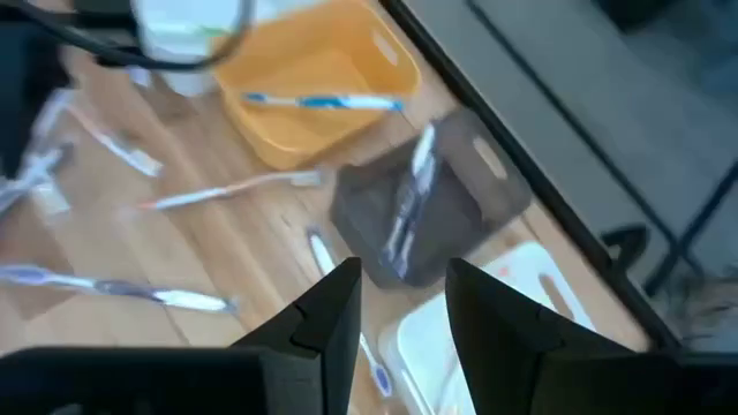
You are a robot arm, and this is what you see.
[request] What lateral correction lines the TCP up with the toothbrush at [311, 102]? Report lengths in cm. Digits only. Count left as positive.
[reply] 7.8
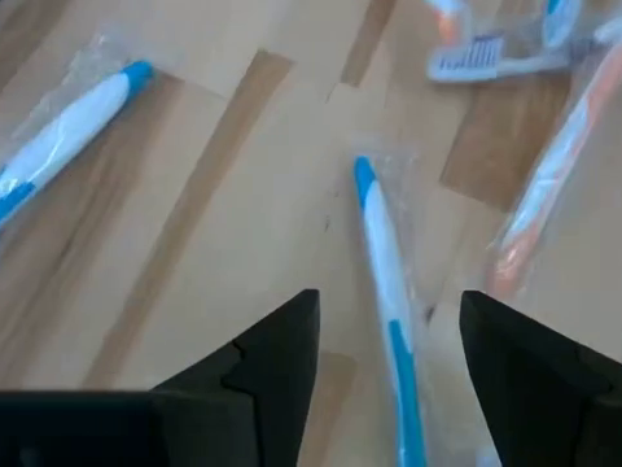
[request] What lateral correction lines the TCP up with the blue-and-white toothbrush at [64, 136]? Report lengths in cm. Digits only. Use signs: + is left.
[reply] 11.0
